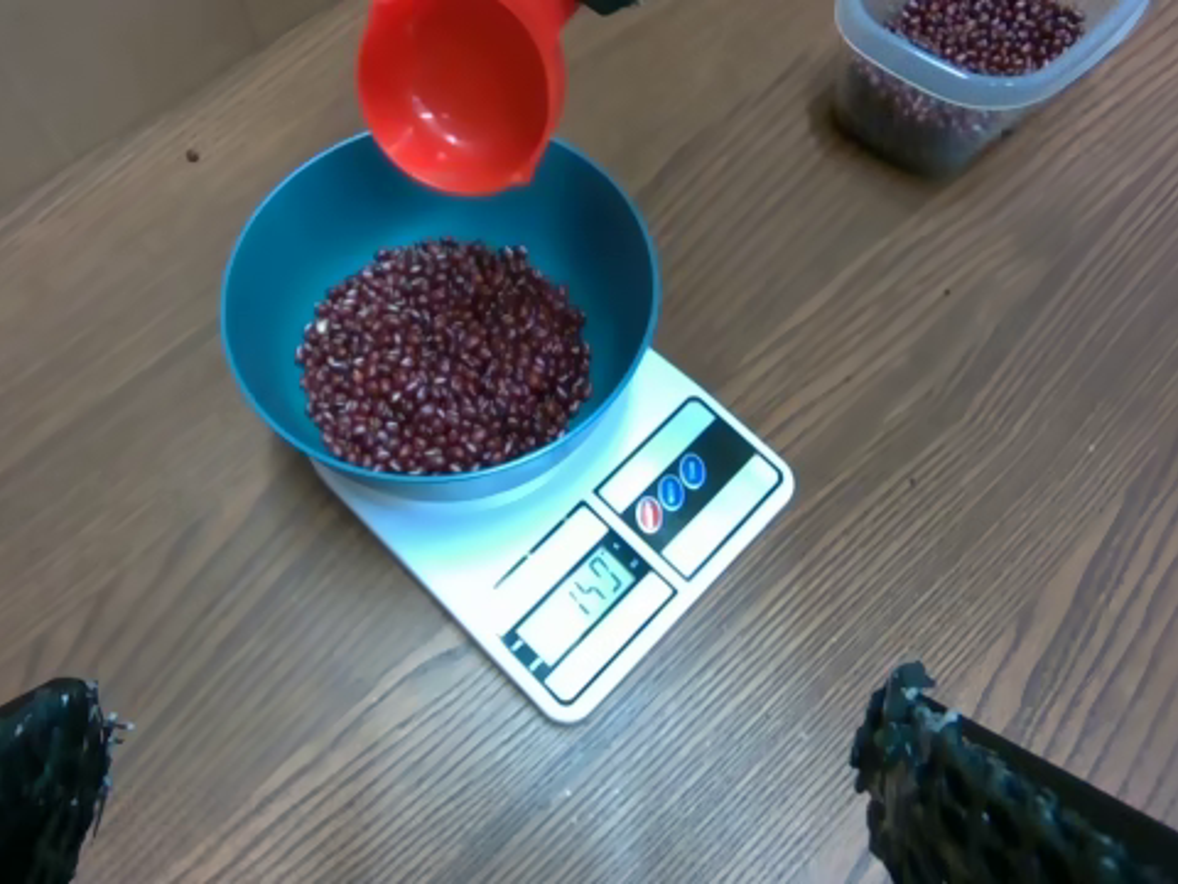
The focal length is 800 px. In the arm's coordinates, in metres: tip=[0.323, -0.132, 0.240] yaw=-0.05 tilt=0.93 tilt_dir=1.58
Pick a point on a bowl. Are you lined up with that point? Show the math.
Bowl: at (347, 209)
Going straight down, the gripper lands at: (531, 812)
Gap right in the image ≈ -0.077 m
Gap up in the image ≈ 0.239 m
Image right, in the arm's axes = (cos(yaw), sin(yaw)) = (cos(-0.05), sin(-0.05)) = (0.999, -0.050)
Image up, in the arm's axes = (-sin(yaw), cos(yaw)) = (0.050, 0.999)
Move = gap right * image right + gap up * image up = -0.077 * (0.999, -0.050) + 0.239 * (0.050, 0.999) = (-0.065, 0.243) m
Target = tip + move = (0.323, -0.132) + (-0.065, 0.243) = (0.258, 0.111) m
Length of the move = sqrt((-0.065)^2 + 0.243^2) = 0.252 m
Lined up (within 0.02 m)? 0.252 >= 0.02, so no
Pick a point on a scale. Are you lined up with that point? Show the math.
Scale: at (570, 563)
Going straight down, the gripper lands at: (531, 812)
Gap right in the image ≈ 0.018 m
Gap up in the image ≈ 0.095 m
Image right, in the arm's axes = (cos(yaw), sin(yaw)) = (cos(-0.05), sin(-0.05)) = (0.999, -0.050)
Image up, in the arm's axes = (-sin(yaw), cos(yaw)) = (0.050, 0.999)
Move = gap right * image right + gap up * image up = 0.018 * (0.999, -0.050) + 0.095 * (0.050, 0.999) = (0.023, 0.094) m
Target = tip + move = (0.323, -0.132) + (0.023, 0.094) = (0.346, -0.038) m
Length of the move = sqrt(0.023^2 + 0.094^2) = 0.097 m
Lined up (within 0.02 m)? 0.097 >= 0.02, so no
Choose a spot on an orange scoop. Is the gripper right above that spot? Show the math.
Orange scoop: at (460, 57)
Going straight down, the gripper lands at: (531, 812)
Gap right in the image ≈ -0.015 m
Gap up in the image ≈ 0.198 m
Image right, in the arm's axes = (cos(yaw), sin(yaw)) = (cos(-0.05), sin(-0.05)) = (0.999, -0.050)
Image up, in the arm's axes = (-sin(yaw), cos(yaw)) = (0.050, 0.999)
Move = gap right * image right + gap up * image up = -0.015 * (0.999, -0.050) + 0.198 * (0.050, 0.999) = (-0.005, 0.199) m
Target = tip + move = (0.323, -0.132) + (-0.005, 0.199) = (0.318, 0.067) m
Length of the move = sqrt((-0.005)^2 + 0.199^2) = 0.199 m
Lined up (within 0.02 m)? 0.199 >= 0.02, so no
